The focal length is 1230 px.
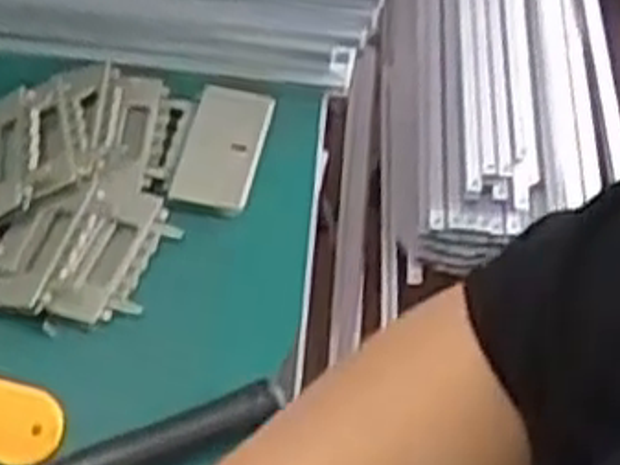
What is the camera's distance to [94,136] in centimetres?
68.0

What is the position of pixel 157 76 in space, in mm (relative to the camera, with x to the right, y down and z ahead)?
(-90, -92, 727)

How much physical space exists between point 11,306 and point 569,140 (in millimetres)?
698

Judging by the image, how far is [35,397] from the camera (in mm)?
575

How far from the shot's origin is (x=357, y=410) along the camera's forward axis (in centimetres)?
43.7

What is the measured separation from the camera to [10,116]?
669 mm

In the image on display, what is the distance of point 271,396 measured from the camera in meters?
0.568

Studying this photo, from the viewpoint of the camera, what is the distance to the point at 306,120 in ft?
2.429

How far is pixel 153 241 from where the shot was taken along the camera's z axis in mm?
642

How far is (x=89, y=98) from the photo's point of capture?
2.277 ft

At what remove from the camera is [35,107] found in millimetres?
687

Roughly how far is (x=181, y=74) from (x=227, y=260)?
12.4 cm

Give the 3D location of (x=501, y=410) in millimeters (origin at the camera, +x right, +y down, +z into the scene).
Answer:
(66, 62, 426)

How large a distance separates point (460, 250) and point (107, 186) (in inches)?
11.38

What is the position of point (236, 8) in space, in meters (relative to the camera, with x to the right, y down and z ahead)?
(-0.041, -0.124, 0.690)

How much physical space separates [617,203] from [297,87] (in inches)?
13.16

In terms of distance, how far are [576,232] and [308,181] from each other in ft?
1.091
